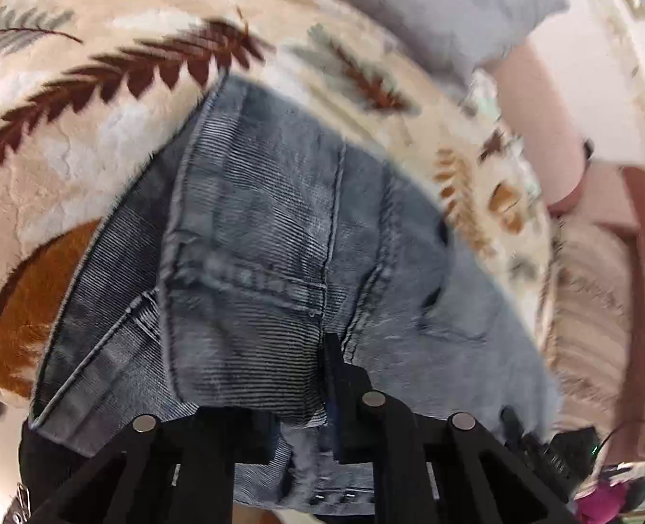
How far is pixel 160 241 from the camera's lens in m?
0.118

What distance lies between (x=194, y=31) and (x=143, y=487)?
0.247m

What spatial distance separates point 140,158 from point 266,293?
0.312ft

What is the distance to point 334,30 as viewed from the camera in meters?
0.247

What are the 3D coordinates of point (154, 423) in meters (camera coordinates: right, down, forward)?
(-0.044, 0.043, 0.061)

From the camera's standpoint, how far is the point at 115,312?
10.3 centimetres

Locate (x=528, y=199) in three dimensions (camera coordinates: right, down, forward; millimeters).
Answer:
(483, -147, 553)

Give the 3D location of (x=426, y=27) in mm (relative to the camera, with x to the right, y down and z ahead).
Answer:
(140, -303, 274)

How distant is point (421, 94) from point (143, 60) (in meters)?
0.321

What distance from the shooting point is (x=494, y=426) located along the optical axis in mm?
245

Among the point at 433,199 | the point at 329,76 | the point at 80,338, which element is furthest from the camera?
the point at 433,199

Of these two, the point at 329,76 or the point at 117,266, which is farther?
the point at 329,76

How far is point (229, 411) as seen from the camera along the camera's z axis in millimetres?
75

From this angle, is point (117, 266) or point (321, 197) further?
point (321, 197)

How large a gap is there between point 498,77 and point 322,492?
74.4 cm

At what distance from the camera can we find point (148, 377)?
104 mm

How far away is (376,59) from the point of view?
0.280 m

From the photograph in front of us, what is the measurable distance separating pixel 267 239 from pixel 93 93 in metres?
0.133

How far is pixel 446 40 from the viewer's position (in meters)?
0.283

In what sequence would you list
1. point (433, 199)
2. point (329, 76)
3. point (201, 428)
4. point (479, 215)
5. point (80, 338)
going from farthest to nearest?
point (479, 215) > point (433, 199) > point (329, 76) > point (80, 338) > point (201, 428)

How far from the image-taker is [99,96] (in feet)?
0.353

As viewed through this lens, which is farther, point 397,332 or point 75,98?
point 397,332

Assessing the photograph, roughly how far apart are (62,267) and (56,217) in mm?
24
